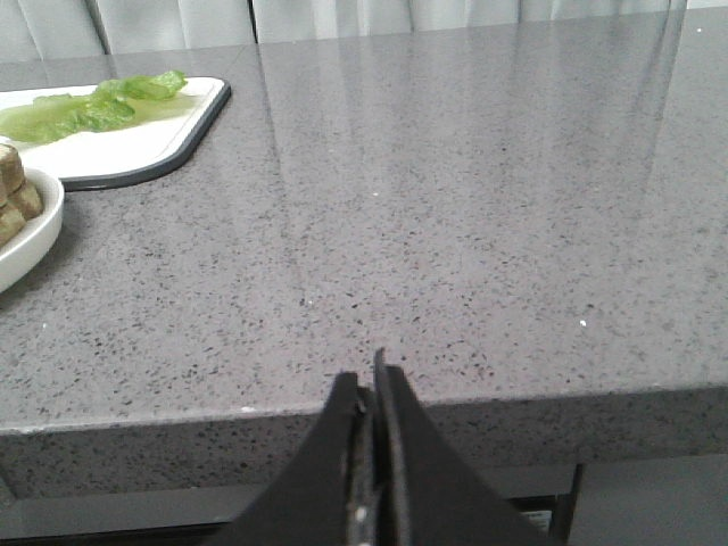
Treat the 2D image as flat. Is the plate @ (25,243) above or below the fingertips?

above

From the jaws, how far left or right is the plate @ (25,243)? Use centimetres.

left by 16.5 centimetres

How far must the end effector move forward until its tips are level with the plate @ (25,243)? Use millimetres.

157 millimetres

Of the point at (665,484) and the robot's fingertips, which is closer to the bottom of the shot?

the point at (665,484)

